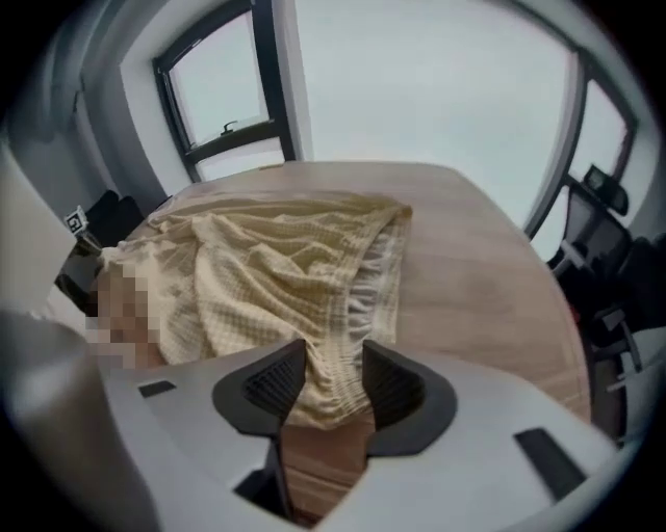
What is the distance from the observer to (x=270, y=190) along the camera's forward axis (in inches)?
14.03

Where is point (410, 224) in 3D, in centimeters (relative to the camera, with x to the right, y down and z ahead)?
(11.4, -5.7, 21.3)

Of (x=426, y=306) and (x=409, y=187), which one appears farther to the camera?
(x=409, y=187)

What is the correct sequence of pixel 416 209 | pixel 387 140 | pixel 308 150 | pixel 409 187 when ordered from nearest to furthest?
pixel 416 209, pixel 409 187, pixel 387 140, pixel 308 150

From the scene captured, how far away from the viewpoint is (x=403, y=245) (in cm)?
18.5

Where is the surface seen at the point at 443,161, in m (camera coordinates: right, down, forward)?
(0.600, -0.552, 0.651)

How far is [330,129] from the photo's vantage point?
0.68 metres

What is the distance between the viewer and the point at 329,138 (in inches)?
28.36

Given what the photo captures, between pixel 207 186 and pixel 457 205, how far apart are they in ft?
2.90

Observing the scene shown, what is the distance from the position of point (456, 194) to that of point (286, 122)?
0.82m

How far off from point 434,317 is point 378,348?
0.07m

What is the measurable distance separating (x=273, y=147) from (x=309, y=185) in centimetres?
72.5

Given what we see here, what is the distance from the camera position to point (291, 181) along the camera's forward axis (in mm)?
386

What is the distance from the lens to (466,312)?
120 mm

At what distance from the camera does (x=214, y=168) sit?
0.92 meters

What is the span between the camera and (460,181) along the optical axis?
343 millimetres

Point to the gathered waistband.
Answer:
(342, 342)

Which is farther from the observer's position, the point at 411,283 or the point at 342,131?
the point at 342,131
